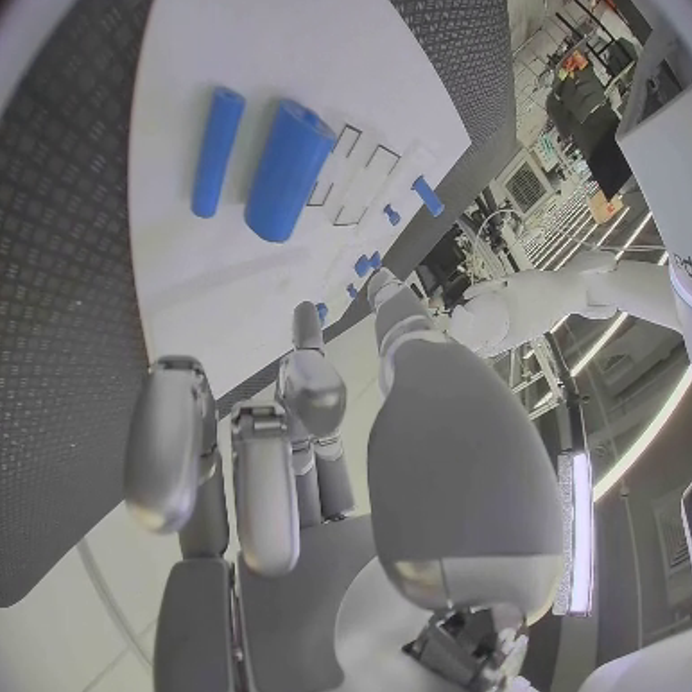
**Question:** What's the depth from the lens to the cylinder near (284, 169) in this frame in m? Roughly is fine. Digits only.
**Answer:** 0.11

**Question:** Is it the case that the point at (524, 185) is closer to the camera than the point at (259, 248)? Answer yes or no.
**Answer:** No

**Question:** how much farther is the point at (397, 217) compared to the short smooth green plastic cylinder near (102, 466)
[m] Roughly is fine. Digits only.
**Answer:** Short smooth green plastic cylinder not visible

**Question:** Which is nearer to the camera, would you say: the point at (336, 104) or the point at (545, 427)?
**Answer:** point at (336, 104)

